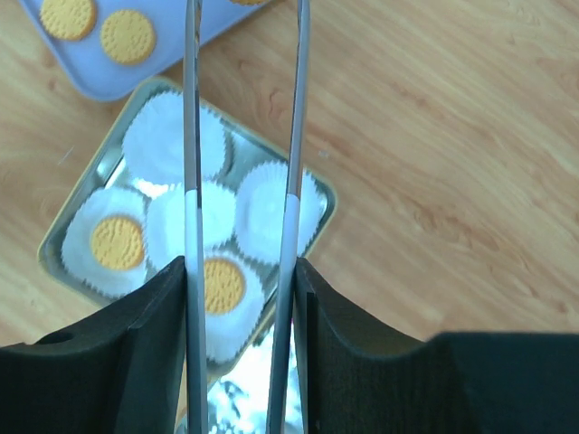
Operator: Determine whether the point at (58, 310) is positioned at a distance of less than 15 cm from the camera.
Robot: no
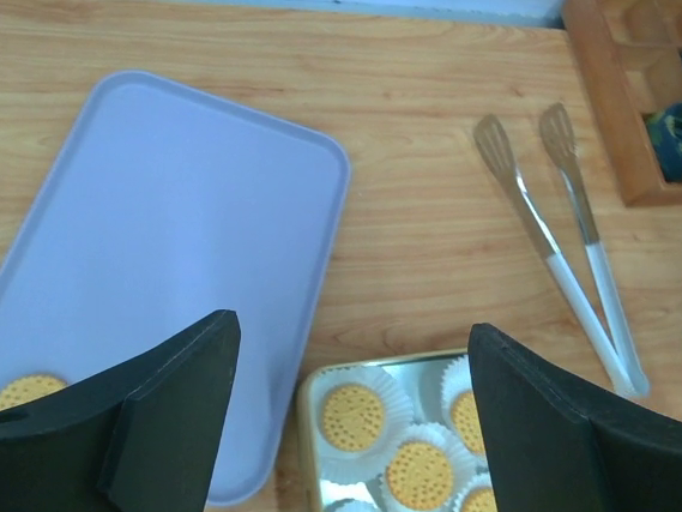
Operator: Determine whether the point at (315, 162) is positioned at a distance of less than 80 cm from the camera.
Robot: yes
